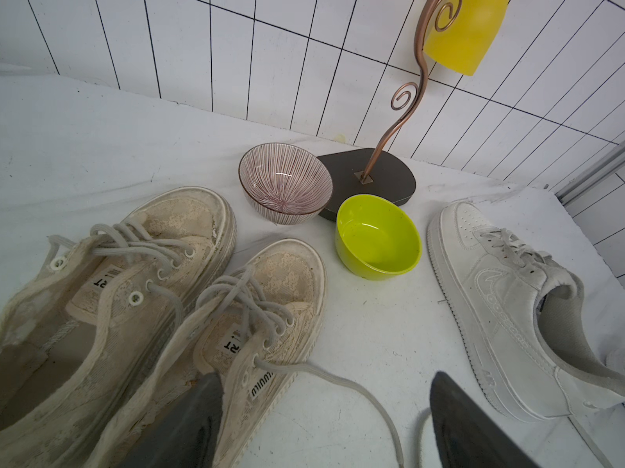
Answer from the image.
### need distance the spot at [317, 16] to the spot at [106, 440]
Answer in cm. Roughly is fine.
approx 46 centimetres

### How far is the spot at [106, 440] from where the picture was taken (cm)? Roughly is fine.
That's 14 centimetres.

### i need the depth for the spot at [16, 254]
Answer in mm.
It's about 241 millimetres away.

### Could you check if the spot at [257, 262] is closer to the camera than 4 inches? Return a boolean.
False

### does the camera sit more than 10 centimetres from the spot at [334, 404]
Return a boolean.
True

